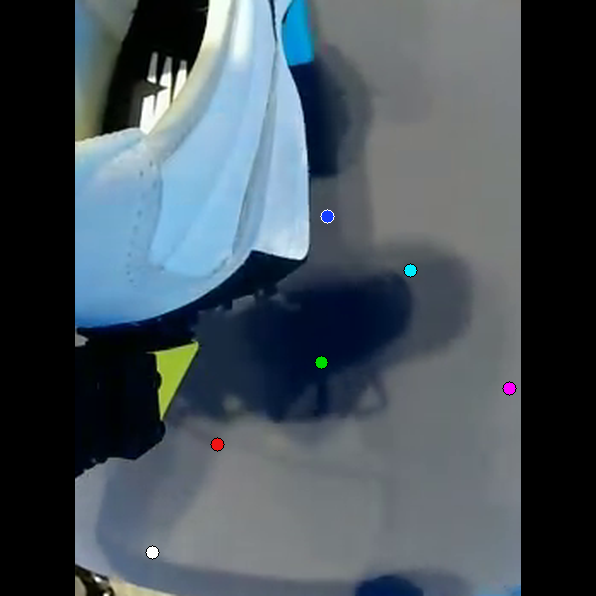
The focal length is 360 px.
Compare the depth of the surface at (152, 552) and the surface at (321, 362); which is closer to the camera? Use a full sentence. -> From the camera's viewpoint, the closer of the surface at (152, 552) and the surface at (321, 362) is the surface at (321, 362).
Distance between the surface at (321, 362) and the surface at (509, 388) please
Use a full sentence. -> The segment joining the surface at (321, 362) and the surface at (509, 388) has a length of 182 millimeters.
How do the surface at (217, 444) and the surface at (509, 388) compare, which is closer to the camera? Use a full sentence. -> From the camera's viewpoint, the closer of the surface at (217, 444) and the surface at (509, 388) is the surface at (509, 388).
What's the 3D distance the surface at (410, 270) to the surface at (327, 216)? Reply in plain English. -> Straight-line distance, the surface at (410, 270) to the surface at (327, 216): 92 millimeters.
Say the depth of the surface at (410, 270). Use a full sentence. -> The depth of the surface at (410, 270) is 312 millimeters.
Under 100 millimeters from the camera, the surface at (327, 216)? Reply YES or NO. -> NO.
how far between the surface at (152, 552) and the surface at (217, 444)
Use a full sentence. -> The estimated distance from the surface at (217, 444) to the surface at (152, 552) is 230 millimeters.
